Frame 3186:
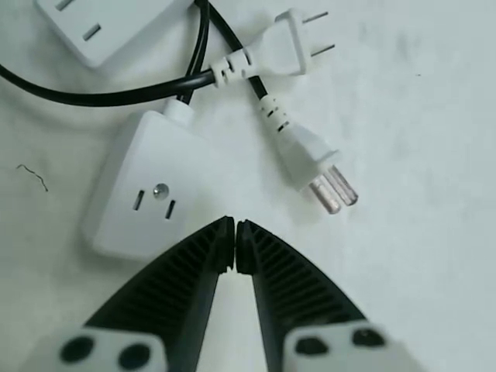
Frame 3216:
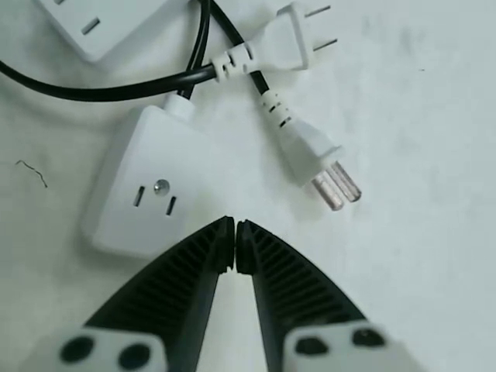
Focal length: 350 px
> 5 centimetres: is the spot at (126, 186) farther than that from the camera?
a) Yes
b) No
a)
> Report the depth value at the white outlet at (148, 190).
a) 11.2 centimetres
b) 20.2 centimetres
a)
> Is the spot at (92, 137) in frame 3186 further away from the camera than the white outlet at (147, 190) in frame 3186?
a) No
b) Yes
b)
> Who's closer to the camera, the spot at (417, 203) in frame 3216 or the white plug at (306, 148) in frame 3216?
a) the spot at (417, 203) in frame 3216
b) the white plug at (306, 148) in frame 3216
b)
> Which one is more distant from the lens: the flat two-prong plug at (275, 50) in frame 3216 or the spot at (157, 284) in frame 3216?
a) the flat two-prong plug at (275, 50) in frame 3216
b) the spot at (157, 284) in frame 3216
a)
